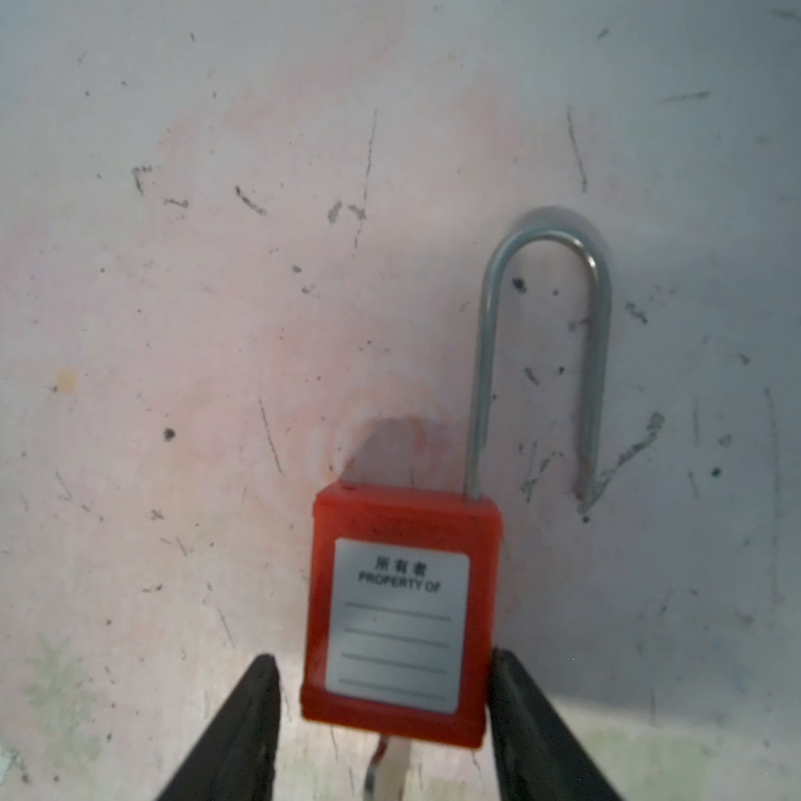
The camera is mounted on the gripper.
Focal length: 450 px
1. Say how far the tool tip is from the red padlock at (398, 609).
roughly 0.6 inches
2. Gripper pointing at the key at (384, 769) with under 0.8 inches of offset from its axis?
no
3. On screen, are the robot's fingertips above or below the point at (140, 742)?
above
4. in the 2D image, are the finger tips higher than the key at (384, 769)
yes
